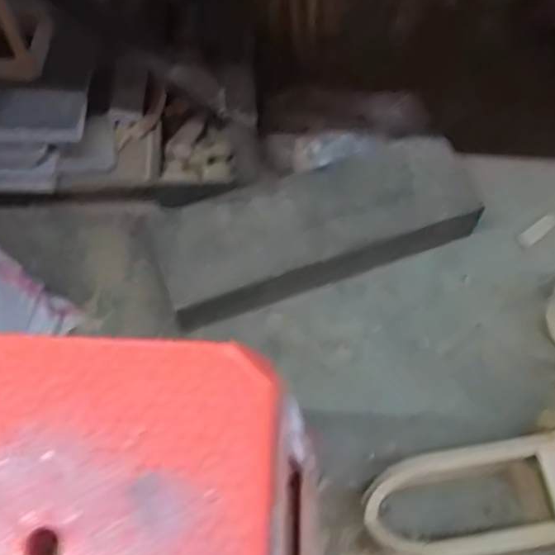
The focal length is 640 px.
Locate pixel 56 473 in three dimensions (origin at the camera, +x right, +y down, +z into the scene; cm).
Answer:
(-14.6, 13.0, 42.5)

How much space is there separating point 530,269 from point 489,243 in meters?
0.076

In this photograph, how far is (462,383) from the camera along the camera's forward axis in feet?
3.123

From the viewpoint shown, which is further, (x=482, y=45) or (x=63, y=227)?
(x=482, y=45)

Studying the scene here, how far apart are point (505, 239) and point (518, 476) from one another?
1.241ft

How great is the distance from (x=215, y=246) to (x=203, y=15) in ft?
1.667

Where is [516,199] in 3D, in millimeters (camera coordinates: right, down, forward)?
(403, -132, 1078)

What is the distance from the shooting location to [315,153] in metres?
1.070

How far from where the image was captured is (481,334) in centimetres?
98.5

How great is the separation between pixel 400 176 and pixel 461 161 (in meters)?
0.153

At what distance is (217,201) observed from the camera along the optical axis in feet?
3.250

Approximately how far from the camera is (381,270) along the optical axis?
40.08 inches

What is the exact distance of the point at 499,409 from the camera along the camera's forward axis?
3.048 feet

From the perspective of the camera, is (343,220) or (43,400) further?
(343,220)

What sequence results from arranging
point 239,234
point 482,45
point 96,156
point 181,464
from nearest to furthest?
point 181,464 → point 239,234 → point 96,156 → point 482,45

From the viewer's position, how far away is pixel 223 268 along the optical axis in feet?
3.103

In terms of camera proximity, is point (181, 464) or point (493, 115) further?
point (493, 115)

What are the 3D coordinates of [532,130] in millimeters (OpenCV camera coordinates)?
(448, -258, 1122)

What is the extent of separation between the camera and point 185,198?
100.8 centimetres

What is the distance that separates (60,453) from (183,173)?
0.704 m

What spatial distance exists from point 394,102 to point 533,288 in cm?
37.3

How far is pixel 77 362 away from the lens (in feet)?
1.485

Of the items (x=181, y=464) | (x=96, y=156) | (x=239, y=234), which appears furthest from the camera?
(x=96, y=156)
